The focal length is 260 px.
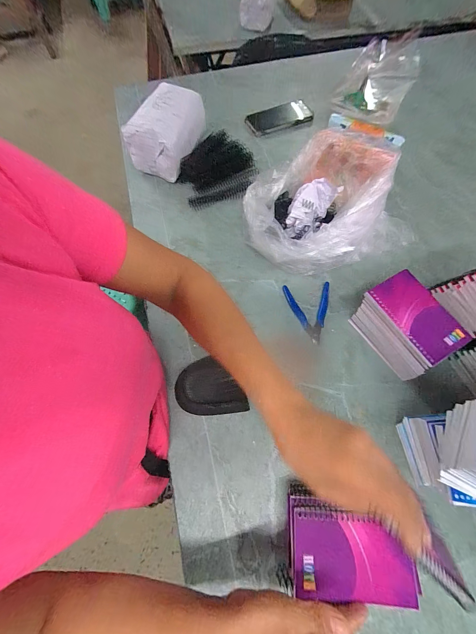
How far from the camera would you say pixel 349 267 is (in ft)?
1.677

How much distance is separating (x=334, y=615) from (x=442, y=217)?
2.291 feet

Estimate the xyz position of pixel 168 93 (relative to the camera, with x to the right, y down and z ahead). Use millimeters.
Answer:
(-159, -515, 598)

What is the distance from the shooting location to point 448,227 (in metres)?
0.563

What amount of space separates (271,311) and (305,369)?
0.392 feet

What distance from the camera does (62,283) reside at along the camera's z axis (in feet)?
0.652

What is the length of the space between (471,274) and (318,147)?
1.149ft

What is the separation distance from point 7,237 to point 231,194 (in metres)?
0.510

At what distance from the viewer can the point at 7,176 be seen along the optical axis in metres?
0.173

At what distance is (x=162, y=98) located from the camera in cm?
58.7

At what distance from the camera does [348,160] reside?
0.502 m

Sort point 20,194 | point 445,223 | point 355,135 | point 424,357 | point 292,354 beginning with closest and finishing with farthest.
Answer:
point 20,194 < point 424,357 < point 292,354 < point 355,135 < point 445,223

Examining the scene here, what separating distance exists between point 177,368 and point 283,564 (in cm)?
30.4

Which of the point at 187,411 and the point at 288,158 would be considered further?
the point at 288,158

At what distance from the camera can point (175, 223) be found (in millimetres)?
580

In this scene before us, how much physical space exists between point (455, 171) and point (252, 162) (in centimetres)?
49.6

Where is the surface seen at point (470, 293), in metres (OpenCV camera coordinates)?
(0.341, -0.034, 0.382)

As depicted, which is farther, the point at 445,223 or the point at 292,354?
the point at 445,223

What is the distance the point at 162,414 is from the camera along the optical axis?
393 millimetres

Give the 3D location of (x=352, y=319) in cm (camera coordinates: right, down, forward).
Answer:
(20.8, 0.4, 47.1)

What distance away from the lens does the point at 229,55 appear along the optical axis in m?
1.277

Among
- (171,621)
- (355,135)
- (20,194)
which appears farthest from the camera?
(355,135)

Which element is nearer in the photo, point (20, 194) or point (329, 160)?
point (20, 194)
